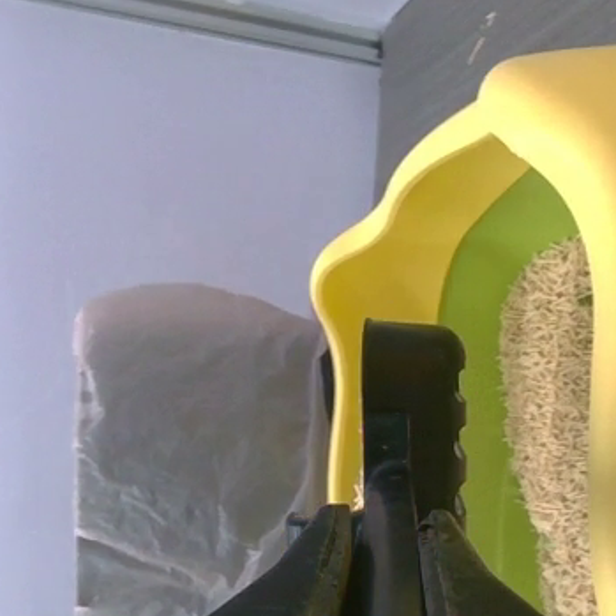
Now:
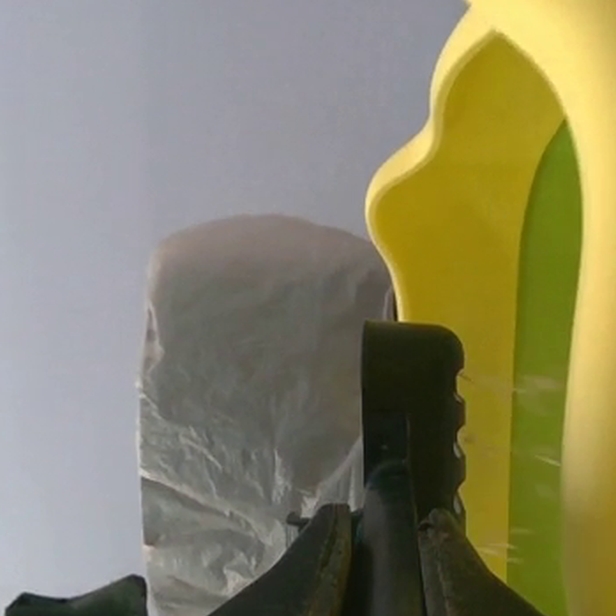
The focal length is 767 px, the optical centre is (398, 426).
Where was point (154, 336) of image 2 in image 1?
[91, 397]
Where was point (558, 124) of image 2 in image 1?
[477, 218]
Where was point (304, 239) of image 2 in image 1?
[229, 306]
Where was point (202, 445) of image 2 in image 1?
[144, 502]
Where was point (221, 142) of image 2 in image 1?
[104, 208]
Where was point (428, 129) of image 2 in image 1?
[378, 215]
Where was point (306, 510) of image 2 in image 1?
[250, 562]
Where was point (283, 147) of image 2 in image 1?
[167, 216]
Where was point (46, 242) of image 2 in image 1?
out of view
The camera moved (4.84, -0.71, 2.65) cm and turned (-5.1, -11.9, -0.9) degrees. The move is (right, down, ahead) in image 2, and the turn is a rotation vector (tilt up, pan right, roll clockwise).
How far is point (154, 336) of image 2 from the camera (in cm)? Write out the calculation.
Same point in image 1: (91, 397)
Lens distortion: small
Without the rotation = (91, 397) rotated by (5.1, 11.9, 0.9) degrees = (263, 328)
Shift in x = 263 - 154 = 109 px
Pixels from centre = 263 - 398 = -135 px
Depth = (focal length × move right - pixels from centre × move ahead) / shift = (767 × 4.84 - (-135) × 2.65) / 109 = (3712.28 - (-357.75)) / 109 = 4070.03 / 109 = 37.3 cm
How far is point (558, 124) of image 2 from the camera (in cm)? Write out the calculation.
Same point in image 1: (477, 218)
Lens distortion: small
Without the rotation = (477, 218) rotated by (5.1, 11.9, 0.9) degrees = (653, 134)
Shift in x = 653 - 558 = 95 px
Pixels from centre = 653 - 398 = 255 px
Depth = (focal length × move right - pixels from centre × move ahead) / shift = (767 × 4.84 - 255 × 2.65) / 95 = (3712.28 - 675.75) / 95 = 3036.53 / 95 = 32.0 cm
